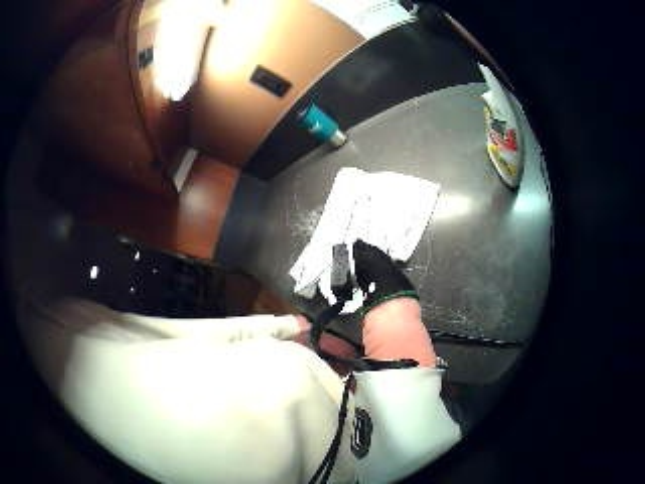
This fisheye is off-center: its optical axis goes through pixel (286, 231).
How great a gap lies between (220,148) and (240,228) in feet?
1.70

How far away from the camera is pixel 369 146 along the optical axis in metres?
0.39

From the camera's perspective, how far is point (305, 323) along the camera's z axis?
38.5 centimetres

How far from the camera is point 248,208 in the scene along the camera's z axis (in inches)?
40.43

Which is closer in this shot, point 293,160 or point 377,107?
point 377,107

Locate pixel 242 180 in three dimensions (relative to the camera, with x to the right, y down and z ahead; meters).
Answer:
(-0.292, -0.345, 1.004)

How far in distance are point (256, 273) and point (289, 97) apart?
30.99 inches

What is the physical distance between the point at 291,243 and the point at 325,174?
28.8 centimetres

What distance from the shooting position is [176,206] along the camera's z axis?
81.7 cm

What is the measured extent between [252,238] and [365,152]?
781 mm

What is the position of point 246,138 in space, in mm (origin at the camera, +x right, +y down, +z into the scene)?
(-191, -456, 677)

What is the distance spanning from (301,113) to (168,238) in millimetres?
959

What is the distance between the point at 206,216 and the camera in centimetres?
91.7

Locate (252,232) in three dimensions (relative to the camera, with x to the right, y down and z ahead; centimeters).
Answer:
(-21.6, 0.9, 100.6)

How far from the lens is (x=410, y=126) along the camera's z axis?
11.02 inches

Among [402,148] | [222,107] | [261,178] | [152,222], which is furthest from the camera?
[261,178]

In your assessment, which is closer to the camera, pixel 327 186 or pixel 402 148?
pixel 402 148

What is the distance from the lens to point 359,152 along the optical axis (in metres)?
0.42

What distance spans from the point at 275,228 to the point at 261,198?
0.40 metres

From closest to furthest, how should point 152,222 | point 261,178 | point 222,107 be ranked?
point 222,107 → point 152,222 → point 261,178

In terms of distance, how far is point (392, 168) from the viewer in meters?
0.32

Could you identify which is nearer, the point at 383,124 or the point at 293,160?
the point at 383,124

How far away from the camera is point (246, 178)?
1017 mm
